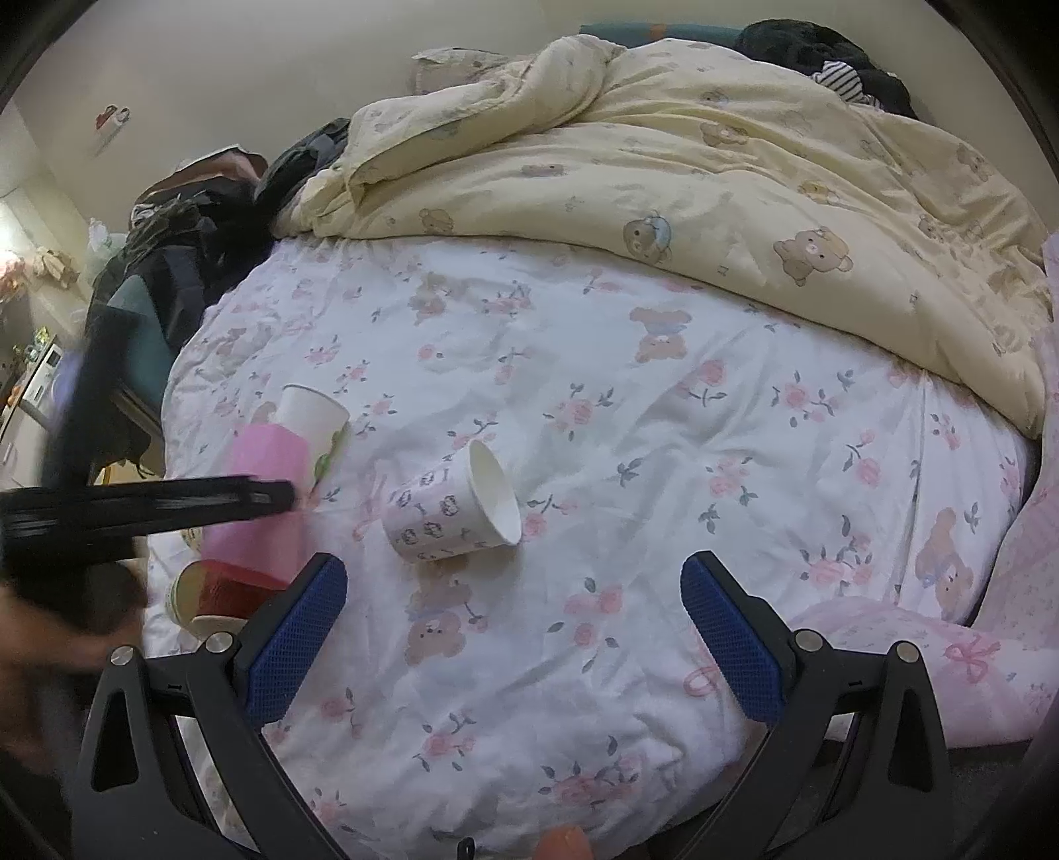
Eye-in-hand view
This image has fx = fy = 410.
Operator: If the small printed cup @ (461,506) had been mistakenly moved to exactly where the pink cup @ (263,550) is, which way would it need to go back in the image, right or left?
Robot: right
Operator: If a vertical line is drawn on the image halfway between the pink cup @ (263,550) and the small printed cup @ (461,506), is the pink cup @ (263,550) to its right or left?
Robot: left
